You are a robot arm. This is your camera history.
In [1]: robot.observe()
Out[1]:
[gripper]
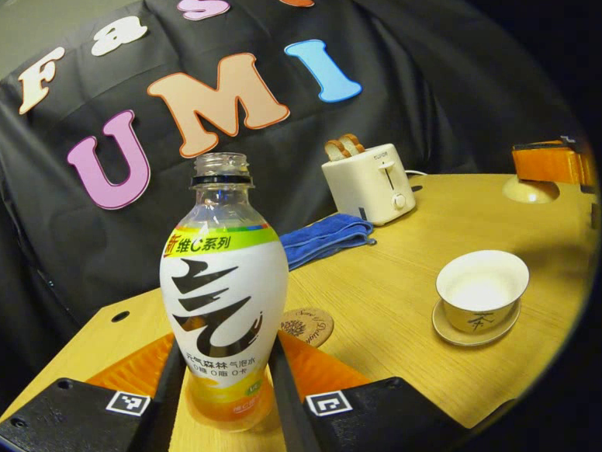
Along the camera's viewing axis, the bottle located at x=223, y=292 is 84 mm out.
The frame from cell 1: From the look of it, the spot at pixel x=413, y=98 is 790 mm from the camera.
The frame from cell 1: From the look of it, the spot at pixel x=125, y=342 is 323 mm from the camera.
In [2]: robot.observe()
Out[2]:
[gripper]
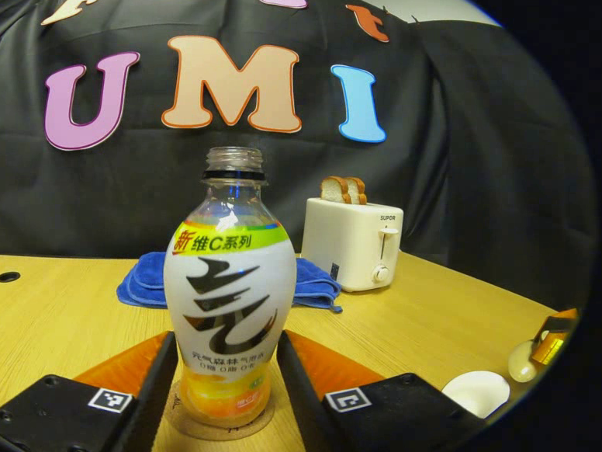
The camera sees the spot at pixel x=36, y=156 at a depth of 306 mm.
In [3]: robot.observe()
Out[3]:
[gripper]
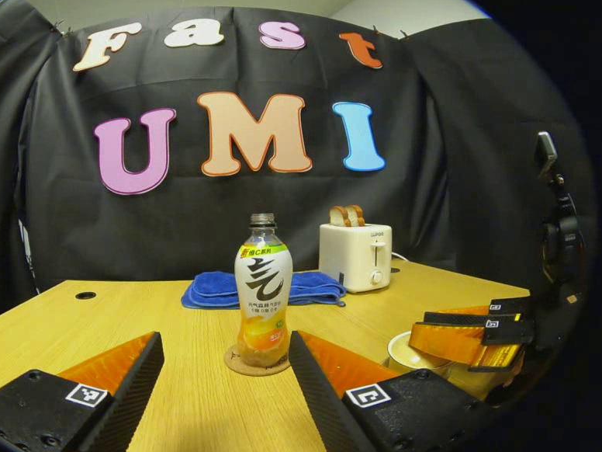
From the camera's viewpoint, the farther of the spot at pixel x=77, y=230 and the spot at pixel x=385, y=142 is the spot at pixel x=385, y=142.
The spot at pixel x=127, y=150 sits 582 mm from the camera.
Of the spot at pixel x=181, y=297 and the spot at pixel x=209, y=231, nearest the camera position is the spot at pixel x=181, y=297.
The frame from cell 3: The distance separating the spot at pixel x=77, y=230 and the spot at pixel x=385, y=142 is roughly 1140 mm.
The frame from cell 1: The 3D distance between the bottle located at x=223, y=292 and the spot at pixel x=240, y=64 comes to 801 mm.
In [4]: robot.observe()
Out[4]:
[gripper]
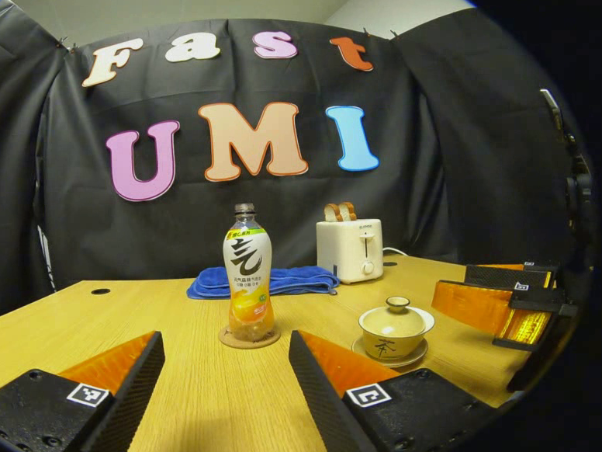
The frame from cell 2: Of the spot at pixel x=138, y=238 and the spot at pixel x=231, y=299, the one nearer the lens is the spot at pixel x=231, y=299.
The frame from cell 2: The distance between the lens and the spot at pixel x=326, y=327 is 305 mm.
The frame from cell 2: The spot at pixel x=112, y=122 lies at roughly 394 mm from the camera.
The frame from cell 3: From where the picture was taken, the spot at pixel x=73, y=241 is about 502 mm away.
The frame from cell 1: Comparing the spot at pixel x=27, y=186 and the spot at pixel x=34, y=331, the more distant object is the spot at pixel x=27, y=186.
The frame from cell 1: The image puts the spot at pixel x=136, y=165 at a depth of 568 mm.
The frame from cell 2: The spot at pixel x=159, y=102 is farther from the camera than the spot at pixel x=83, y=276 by 118 mm.
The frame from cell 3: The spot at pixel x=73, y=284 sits 459 mm from the camera.
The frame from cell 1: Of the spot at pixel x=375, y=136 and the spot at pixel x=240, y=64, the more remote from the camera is the spot at pixel x=375, y=136.
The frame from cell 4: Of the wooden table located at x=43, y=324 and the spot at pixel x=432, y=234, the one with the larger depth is the spot at pixel x=432, y=234.
